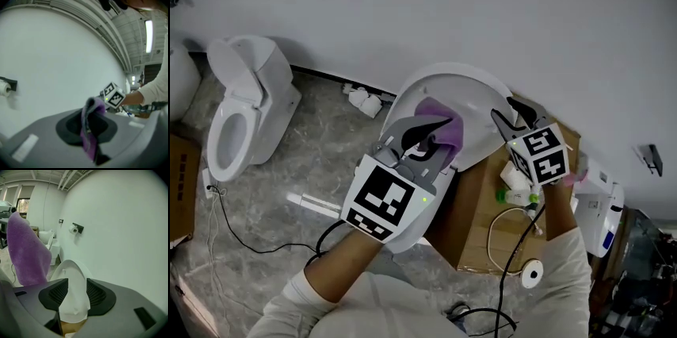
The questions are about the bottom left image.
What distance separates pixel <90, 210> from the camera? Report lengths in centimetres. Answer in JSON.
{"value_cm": 47.2}
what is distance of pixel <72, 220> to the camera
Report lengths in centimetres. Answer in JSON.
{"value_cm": 78.3}
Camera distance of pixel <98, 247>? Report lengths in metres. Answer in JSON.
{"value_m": 0.427}
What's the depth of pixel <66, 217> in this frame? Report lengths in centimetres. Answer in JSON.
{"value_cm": 107.7}
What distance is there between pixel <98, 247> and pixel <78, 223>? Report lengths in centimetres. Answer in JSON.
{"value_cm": 49.2}
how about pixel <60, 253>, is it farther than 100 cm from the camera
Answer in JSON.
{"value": true}
